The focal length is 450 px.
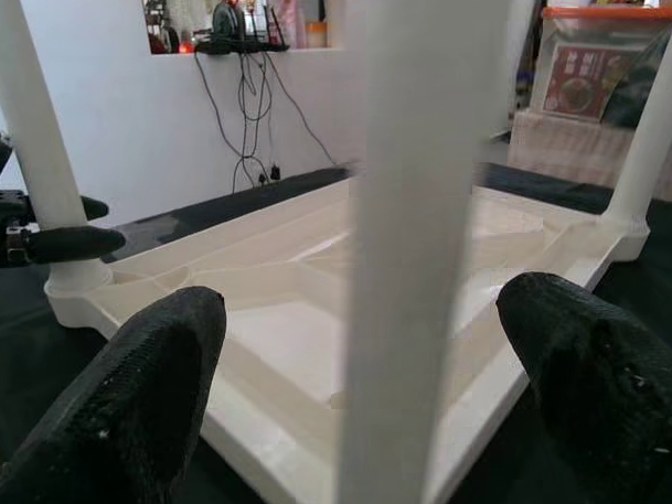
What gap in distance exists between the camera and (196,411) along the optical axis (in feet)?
0.27

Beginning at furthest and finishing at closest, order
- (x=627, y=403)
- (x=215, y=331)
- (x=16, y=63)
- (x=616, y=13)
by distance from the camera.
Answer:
1. (x=616, y=13)
2. (x=16, y=63)
3. (x=215, y=331)
4. (x=627, y=403)

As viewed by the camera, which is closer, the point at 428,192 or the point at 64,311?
the point at 428,192

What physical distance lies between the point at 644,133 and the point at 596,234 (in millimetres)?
110

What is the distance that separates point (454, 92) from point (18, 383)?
0.38 m

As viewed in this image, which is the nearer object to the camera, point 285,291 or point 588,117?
point 285,291

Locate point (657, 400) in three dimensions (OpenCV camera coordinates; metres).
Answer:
(0.044, 0.020, 0.061)

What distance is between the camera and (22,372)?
1.098ft

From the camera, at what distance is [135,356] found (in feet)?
0.23

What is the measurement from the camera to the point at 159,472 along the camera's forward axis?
6.9cm

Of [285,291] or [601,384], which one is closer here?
[601,384]

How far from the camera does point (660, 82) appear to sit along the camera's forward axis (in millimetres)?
426

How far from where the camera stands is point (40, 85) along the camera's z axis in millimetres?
299

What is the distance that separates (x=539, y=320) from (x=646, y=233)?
47.5 centimetres

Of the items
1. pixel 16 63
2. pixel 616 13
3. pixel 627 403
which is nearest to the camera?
pixel 627 403

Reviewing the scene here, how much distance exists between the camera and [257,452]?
20.8 cm

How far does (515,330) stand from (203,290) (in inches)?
2.66

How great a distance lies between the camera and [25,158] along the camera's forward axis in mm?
308

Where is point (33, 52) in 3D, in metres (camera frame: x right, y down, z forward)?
(-0.202, -0.133, 0.291)

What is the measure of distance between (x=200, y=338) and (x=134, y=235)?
48.6cm

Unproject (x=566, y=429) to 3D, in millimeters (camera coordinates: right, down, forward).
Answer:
(40, 30, 77)

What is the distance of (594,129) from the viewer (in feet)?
3.98
